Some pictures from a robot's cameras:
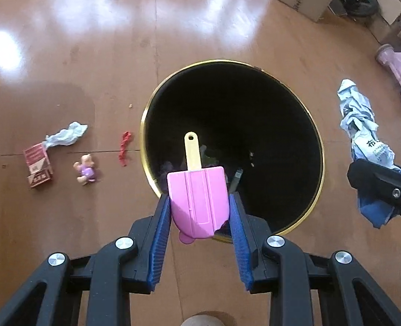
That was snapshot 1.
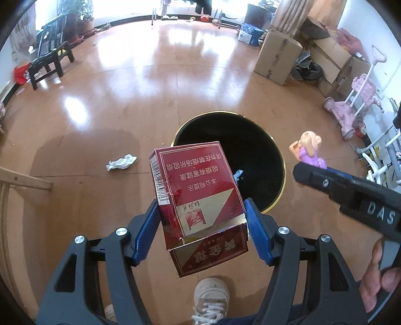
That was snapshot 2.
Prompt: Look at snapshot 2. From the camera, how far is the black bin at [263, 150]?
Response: About 361 mm.

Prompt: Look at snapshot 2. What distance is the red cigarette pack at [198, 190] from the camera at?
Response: About 103 mm.

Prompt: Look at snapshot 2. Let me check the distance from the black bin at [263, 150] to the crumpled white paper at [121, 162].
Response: About 453 mm.

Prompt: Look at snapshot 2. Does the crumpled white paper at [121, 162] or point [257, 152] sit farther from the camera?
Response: The crumpled white paper at [121, 162].

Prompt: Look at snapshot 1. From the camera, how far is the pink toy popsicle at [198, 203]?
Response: About 119 mm.

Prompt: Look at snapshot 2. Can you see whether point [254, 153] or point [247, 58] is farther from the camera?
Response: Point [247, 58].

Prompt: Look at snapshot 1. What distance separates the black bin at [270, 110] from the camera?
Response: About 350 mm.

